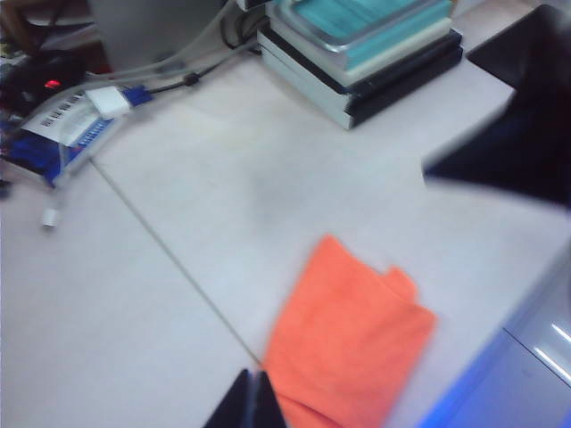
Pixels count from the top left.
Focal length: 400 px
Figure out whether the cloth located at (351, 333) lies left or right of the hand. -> Right.
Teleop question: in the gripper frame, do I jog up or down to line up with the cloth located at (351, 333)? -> Down.
